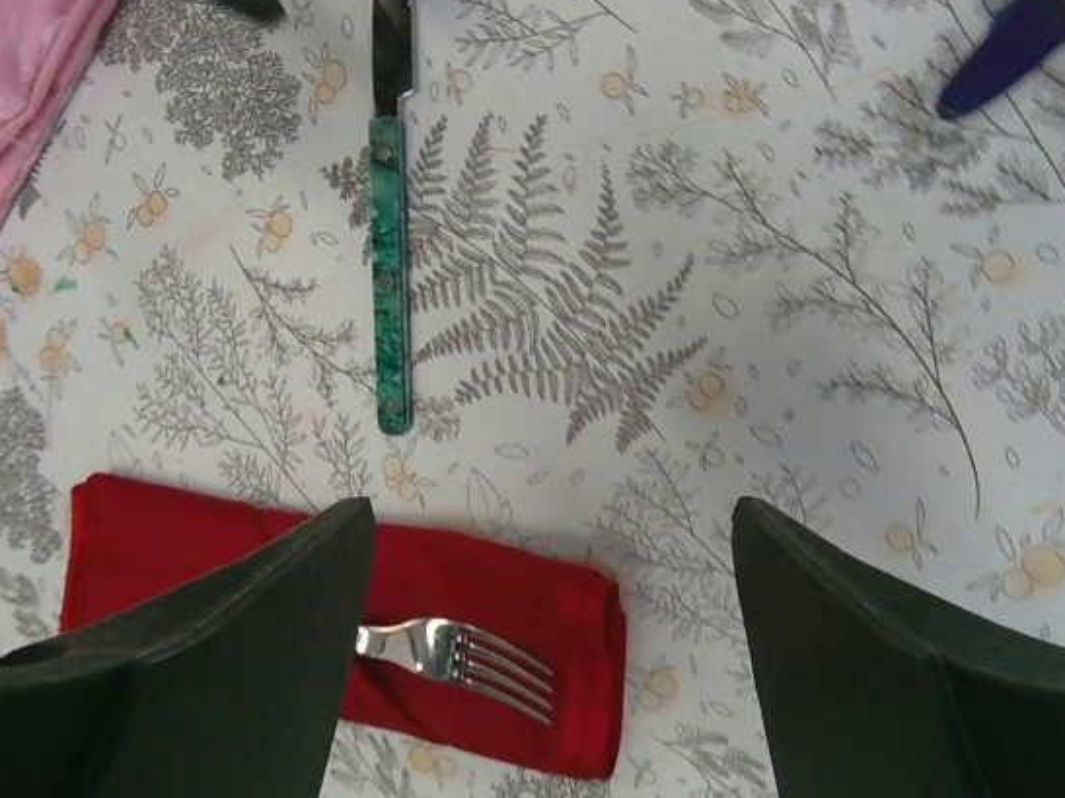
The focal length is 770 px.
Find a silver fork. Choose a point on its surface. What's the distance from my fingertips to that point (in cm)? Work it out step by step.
Where the fingertips would meet: at (550, 515), depth ~ 14.9 cm
Silver fork: at (442, 651), depth ~ 28.6 cm
Ahead = object depth - fingertip depth = 28.6 - 14.9 = 13.7 cm
Right of the fingertips ~ -4.1 cm
Down from the fingertips ~ 6.8 cm
Distance = sqrt(ahead**2 + right**2 + down**2) = sqrt(13.7**2 + (-4.1)**2 + 6.8**2) = 15.8 cm
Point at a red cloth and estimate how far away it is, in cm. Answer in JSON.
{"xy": [143, 536], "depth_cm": 31.5}
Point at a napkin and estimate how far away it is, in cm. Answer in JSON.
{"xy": [22, 8], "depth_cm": 29.8}
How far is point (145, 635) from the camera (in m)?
0.080
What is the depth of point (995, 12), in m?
0.223
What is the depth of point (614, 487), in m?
0.273
